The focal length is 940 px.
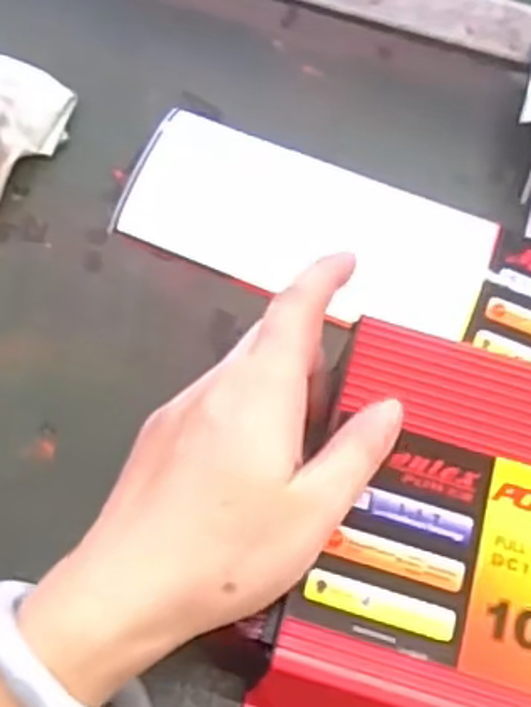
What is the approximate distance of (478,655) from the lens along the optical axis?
321mm

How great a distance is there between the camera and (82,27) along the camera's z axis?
49.9cm

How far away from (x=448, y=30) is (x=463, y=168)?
0.257ft

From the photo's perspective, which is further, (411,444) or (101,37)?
(101,37)

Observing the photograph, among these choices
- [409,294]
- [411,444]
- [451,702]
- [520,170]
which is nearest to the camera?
[451,702]

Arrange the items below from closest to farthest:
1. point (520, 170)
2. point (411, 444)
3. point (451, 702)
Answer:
point (451, 702), point (411, 444), point (520, 170)

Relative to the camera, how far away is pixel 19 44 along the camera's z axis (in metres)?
0.48

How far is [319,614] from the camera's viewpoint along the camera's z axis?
0.32 m

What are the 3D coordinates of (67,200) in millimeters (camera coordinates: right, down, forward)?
(-95, -73, 454)

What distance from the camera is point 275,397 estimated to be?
0.32m

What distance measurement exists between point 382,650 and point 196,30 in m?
0.34

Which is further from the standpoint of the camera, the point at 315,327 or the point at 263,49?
the point at 263,49

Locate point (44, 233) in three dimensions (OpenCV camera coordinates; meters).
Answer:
(-0.105, -0.057, 0.444)

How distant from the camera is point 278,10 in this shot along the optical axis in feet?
1.70

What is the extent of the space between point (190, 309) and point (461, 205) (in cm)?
14.9

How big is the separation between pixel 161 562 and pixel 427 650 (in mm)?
99

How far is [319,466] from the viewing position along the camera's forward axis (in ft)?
1.04

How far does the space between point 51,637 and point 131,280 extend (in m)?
0.20

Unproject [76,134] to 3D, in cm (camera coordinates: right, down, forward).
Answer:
(-9.4, -10.8, 47.2)

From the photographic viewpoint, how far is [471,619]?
12.86 inches

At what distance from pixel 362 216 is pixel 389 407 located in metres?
0.15

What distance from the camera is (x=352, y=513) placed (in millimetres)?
336

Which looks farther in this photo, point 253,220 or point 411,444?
point 253,220
